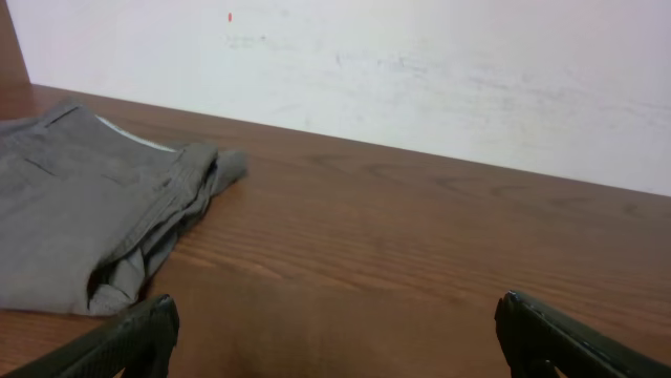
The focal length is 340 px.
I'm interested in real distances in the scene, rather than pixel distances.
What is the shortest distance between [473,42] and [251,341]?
0.51 m

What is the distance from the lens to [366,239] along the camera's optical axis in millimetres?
390

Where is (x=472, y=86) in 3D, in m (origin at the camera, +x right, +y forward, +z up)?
(0.221, 0.557, 0.170)

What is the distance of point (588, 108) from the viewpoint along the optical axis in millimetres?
566

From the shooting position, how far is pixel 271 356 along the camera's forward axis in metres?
0.26

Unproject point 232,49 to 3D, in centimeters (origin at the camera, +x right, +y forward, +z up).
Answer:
(-17.1, 55.1, 22.8)

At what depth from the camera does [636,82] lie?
541mm

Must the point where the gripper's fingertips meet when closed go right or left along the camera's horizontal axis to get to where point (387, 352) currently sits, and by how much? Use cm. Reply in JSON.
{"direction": "right", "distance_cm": 4.1}

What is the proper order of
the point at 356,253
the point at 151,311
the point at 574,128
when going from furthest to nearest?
the point at 574,128
the point at 356,253
the point at 151,311

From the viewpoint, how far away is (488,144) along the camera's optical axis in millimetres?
609

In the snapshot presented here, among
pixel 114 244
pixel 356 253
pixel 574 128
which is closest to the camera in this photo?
pixel 114 244

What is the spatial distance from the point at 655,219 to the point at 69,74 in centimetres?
102.3

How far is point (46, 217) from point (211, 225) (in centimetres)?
13.8

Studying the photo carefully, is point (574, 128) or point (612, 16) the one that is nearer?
point (612, 16)

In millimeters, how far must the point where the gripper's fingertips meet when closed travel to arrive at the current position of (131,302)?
221

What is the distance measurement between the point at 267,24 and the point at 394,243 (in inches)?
15.24

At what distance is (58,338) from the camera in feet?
0.79

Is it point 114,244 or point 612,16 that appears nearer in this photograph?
point 114,244

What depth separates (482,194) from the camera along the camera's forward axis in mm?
526

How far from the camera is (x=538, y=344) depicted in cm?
7.8

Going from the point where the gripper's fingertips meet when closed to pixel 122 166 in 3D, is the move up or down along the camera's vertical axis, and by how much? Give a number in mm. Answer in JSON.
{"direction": "up", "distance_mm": 60}

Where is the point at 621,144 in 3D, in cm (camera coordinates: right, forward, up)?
(50.0, 59.4, 8.1)

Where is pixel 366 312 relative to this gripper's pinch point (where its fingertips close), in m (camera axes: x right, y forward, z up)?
(0.027, 0.209, -0.075)

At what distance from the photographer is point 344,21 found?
1.698ft

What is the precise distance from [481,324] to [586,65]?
1.532 ft

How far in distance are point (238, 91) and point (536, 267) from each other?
1.696ft

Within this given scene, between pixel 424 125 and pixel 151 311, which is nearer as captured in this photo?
pixel 151 311
